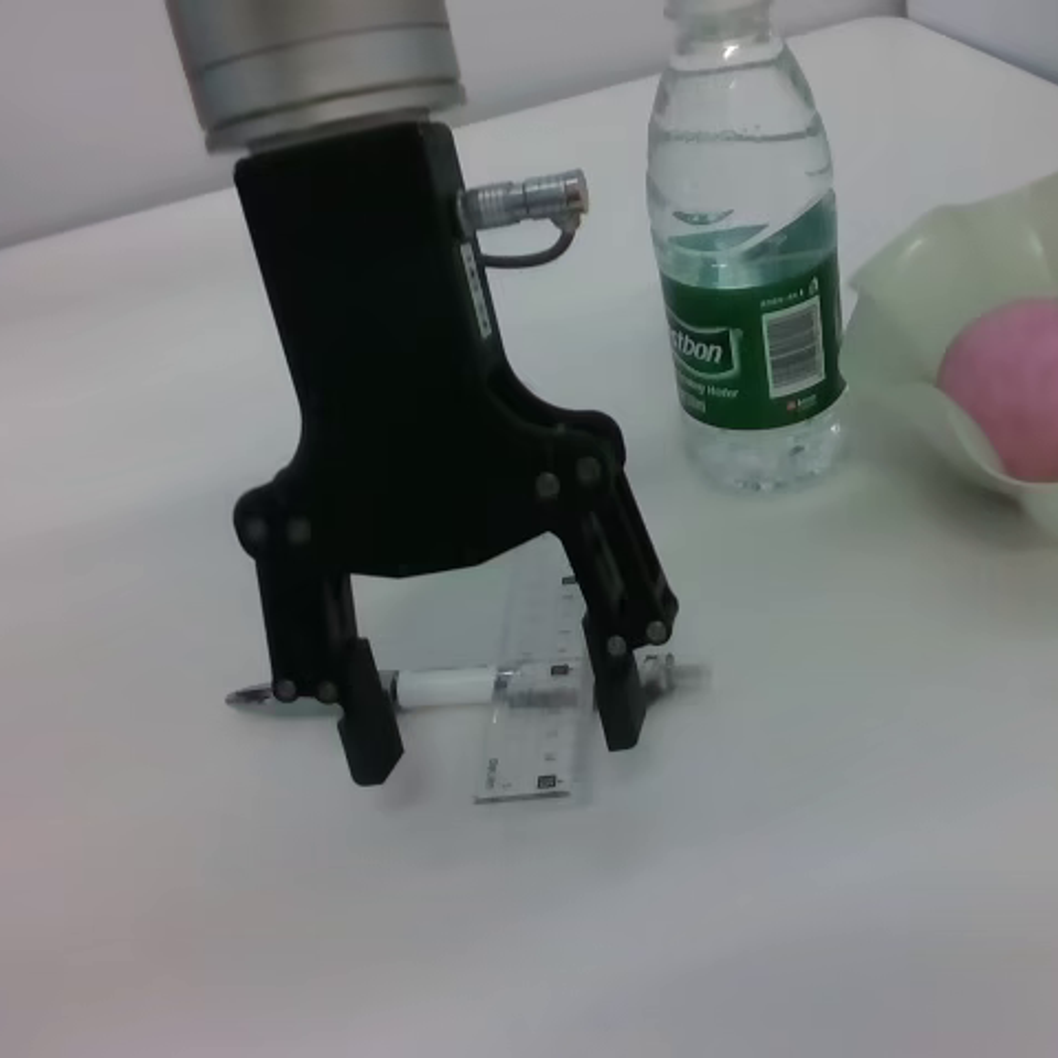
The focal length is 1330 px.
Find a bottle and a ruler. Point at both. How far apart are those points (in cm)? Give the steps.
Bottle: at (748, 261), depth ≈ 41.5 cm
Ruler: at (541, 713), depth ≈ 39.5 cm
Difference across the image ≈ 15.1 cm
Depth difference = 41.5 - 39.5 = 2.0 cm
Straight-line distance = √(difference across the image² + depth difference²) = √(15.1² + 2.0²) = 15.2 cm
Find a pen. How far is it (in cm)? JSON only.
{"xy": [446, 684], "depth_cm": 40.2}
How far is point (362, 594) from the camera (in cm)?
45.6
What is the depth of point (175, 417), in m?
0.577
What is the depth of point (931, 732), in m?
0.366
